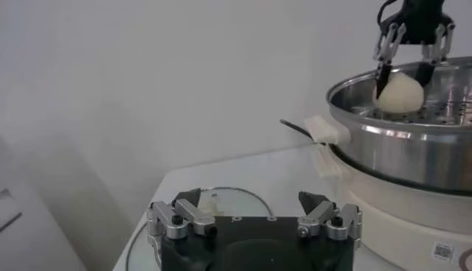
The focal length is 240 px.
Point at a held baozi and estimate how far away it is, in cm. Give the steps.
Position in the image: (398, 94)
Edges: (398, 72), (398, 113)
Size in pixels = 113 - 72 = 41 px
Real size ~ 6.8 cm
Depth = focal length * real size / size in pixels = 240 * 6.8 / 41 = 39.8 cm
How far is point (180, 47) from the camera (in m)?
0.57
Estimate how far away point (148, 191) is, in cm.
73.3
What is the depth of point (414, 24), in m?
0.33
